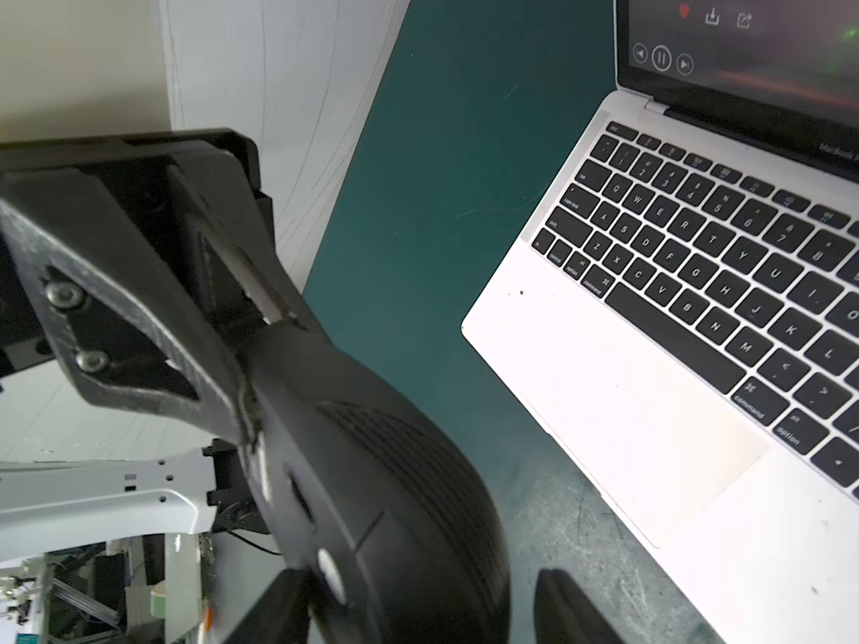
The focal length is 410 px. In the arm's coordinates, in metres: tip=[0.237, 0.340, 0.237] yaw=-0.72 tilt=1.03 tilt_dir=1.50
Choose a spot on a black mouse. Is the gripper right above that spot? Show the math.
Black mouse: pixel (400, 511)
Going straight down, the gripper lands at: (414, 596)
Error right in the picture ≈ 0.022 m (as if seen from straight overhead; perspective puts the point's pixel left of the landing spot)
Error up in the picture ≈ 0.019 m
Picture right, in the arm's axes = (cos(yaw), sin(yaw)) = (cos(-0.72), sin(-0.72)) = (0.752, -0.659)
Picture up, in the arm's axes = (-sin(yaw), cos(yaw)) = (0.659, 0.752)
Move = error right × picture right + error up × picture up = 0.022 × (0.752, -0.659) + 0.019 × (0.659, 0.752) = (0.029, 0.000) m
Goal = tip + move = (0.237, 0.340) + (0.029, 0.000) = (0.266, 0.340) m
Distance to move = √(0.029² + 0.000²) = 0.029 m
Lined up (within 0.02 m)? 0.029 ≥ 0.02, so no
